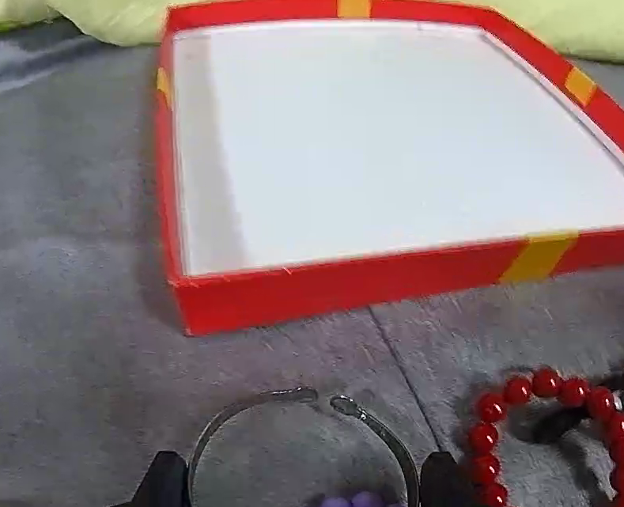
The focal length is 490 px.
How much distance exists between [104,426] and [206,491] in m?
0.039

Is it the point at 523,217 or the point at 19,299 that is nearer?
the point at 19,299

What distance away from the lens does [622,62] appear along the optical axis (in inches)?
17.39

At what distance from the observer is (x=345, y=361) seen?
0.157 metres

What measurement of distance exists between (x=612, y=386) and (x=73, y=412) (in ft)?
0.616

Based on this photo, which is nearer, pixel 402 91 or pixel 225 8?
pixel 402 91

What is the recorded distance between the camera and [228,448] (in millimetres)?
133

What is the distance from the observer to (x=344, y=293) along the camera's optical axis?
164 millimetres

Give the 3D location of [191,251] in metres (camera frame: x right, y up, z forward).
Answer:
(-0.046, 0.002, 0.185)

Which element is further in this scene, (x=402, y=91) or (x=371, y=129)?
(x=402, y=91)

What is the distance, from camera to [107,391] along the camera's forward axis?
0.468 ft

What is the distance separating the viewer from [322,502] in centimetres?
12.4

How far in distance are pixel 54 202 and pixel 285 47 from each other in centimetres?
19.2

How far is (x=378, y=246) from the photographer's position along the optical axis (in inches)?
7.55

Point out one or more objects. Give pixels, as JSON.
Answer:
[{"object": "silver bangle", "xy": [300, 499]}]

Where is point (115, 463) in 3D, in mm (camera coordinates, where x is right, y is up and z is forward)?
(-59, -61, 126)

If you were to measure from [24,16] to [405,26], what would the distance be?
299 millimetres

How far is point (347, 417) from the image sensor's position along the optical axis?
0.470 feet
